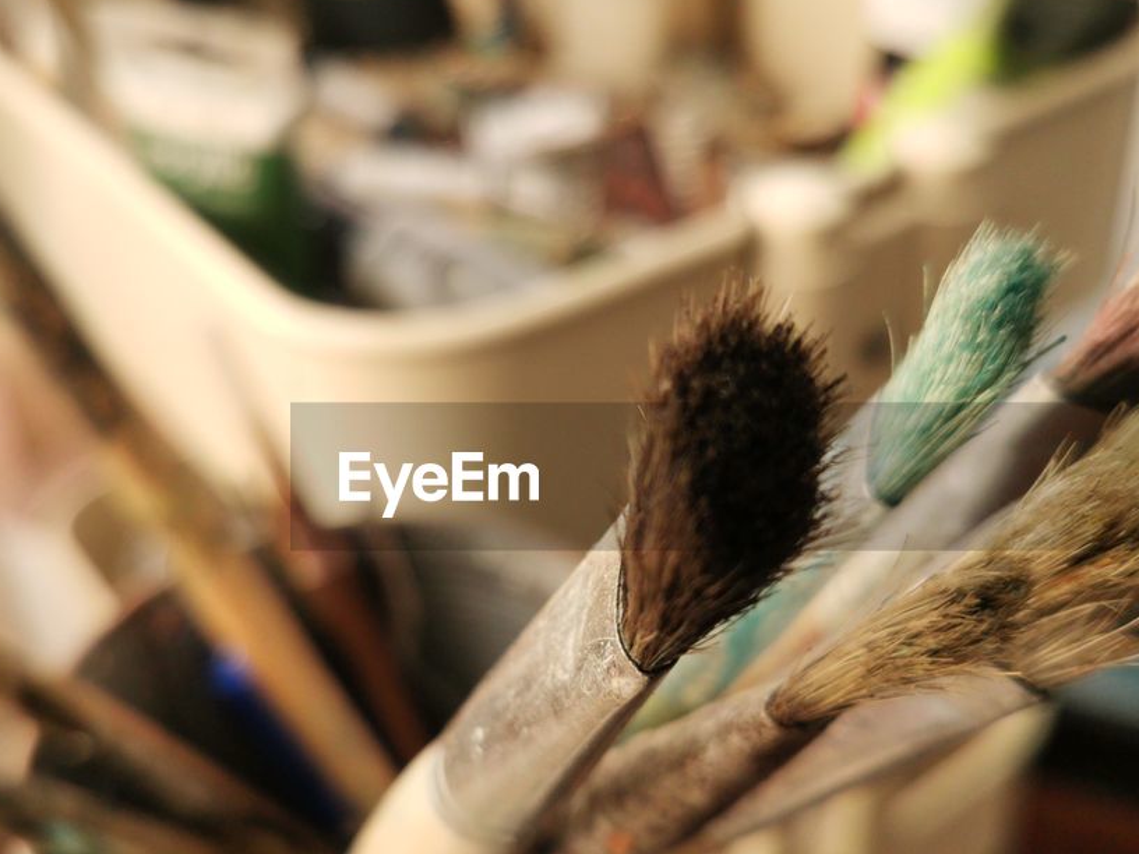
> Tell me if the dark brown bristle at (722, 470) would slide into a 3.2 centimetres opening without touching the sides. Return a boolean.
true
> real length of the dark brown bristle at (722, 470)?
4 centimetres
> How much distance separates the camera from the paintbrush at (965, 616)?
18 centimetres
